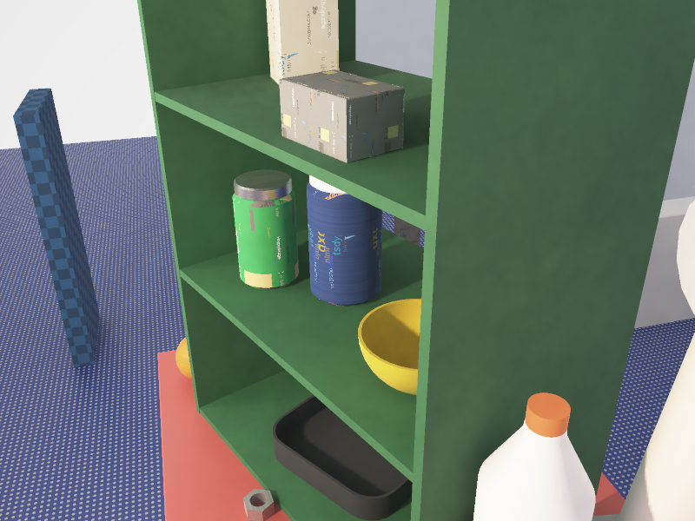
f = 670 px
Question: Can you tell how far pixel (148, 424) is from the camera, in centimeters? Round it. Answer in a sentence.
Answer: It's 224 cm away.

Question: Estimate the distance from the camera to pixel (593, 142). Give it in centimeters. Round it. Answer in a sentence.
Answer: Its depth is about 49 cm.

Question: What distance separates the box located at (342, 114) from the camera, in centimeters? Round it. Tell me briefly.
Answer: Roughly 50 cm from the viewpoint.

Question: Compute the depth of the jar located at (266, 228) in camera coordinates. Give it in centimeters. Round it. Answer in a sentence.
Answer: It's roughly 75 cm from the lens.

